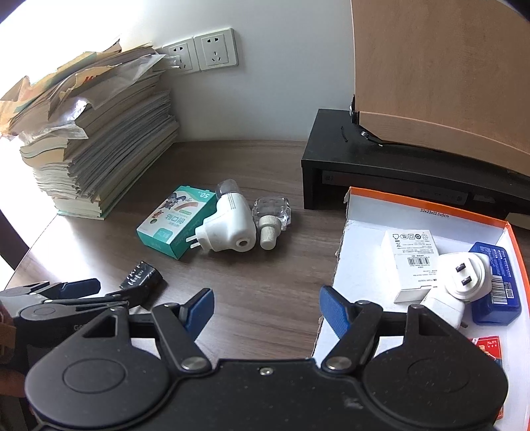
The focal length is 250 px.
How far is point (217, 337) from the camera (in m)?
0.223
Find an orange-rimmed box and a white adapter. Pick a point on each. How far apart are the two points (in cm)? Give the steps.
Orange-rimmed box: pixel (372, 211), depth ≈ 28.2 cm
White adapter: pixel (231, 228), depth ≈ 26.2 cm
Gap in the image plane ≈ 16.9 cm
Depth gap = 28.2 - 26.2 = 2.0 cm
Distance = sqrt(gap in the image plane^2 + depth gap^2) = sqrt(16.9^2 + 2.0^2) = 17.0 cm
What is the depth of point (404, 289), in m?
0.198
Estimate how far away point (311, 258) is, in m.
0.275
